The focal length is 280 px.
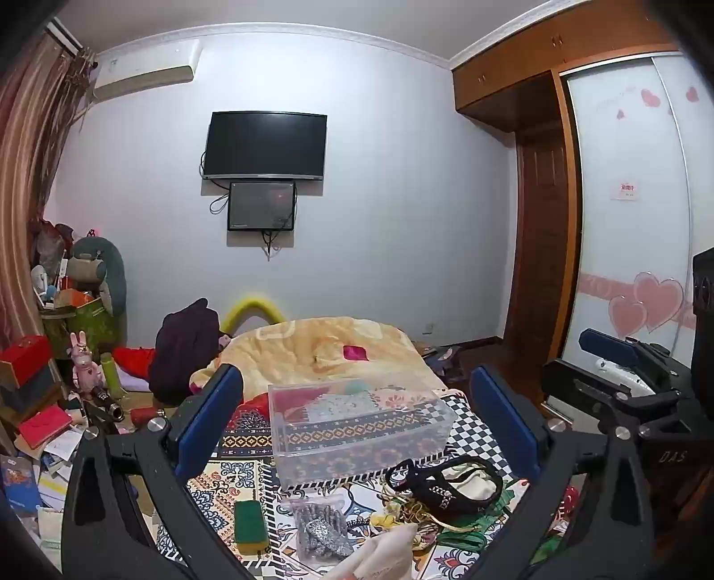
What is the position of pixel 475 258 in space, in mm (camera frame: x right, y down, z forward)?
(986, -251, 2133)

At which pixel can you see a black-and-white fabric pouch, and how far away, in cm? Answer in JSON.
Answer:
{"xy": [451, 486], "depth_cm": 22.7}

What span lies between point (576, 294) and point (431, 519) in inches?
55.17

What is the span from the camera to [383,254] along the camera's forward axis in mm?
1851

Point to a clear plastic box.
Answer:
[357,433]

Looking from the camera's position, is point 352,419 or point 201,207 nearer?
point 352,419

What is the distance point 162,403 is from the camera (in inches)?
28.97

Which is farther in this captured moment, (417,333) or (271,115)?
(417,333)

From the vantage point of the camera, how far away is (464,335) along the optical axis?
7.427 feet

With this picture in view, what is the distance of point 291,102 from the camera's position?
1439 millimetres

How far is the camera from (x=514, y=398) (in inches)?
3.41

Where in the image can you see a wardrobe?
(625,223)

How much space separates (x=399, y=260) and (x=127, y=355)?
5.632ft

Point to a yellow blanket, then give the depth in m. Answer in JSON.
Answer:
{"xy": [330, 348], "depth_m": 0.926}

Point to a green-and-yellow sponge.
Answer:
(250, 520)

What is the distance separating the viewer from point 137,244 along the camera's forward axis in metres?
1.292

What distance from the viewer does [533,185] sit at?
6.201 ft

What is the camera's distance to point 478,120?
1901mm

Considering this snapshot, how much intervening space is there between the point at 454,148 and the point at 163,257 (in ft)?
7.272

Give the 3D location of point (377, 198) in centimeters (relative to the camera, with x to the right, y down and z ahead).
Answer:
(13.5, -59.9, 176.0)

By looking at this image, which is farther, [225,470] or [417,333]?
[417,333]

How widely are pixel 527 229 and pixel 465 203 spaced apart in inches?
25.26
